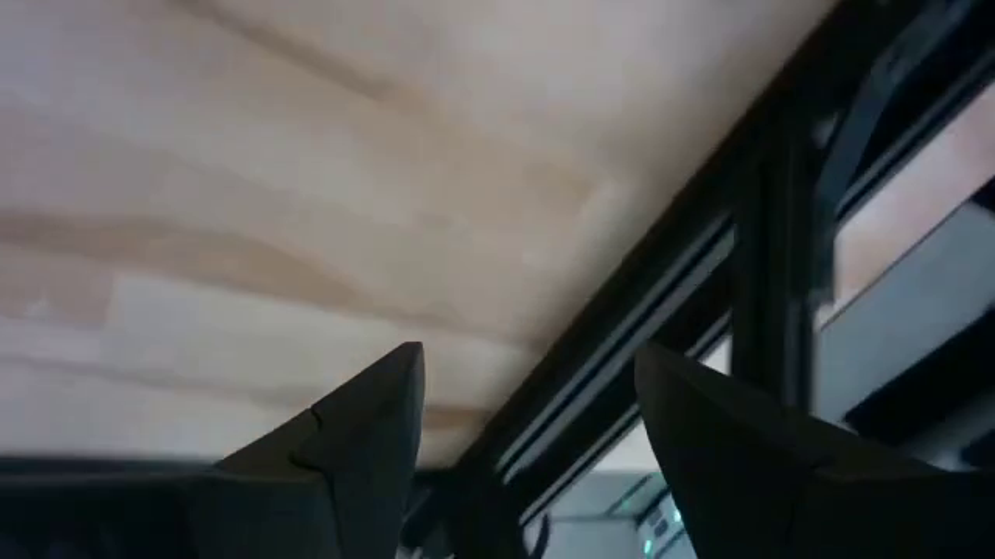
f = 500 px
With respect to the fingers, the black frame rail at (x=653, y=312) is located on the right.
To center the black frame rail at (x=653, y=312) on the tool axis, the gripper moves 59 millimetres right and 35 millimetres down.
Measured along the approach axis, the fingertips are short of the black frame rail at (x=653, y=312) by 104 millimetres.
